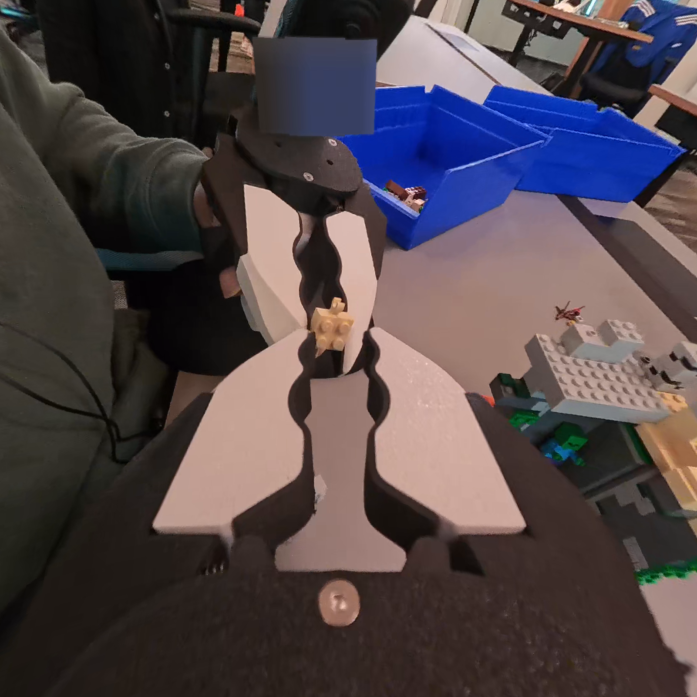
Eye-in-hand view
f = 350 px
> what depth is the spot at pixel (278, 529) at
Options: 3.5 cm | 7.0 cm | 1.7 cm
7.0 cm
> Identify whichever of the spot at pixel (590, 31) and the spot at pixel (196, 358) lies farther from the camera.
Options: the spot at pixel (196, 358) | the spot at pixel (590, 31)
the spot at pixel (590, 31)
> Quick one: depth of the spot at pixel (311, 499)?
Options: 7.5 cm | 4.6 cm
7.5 cm
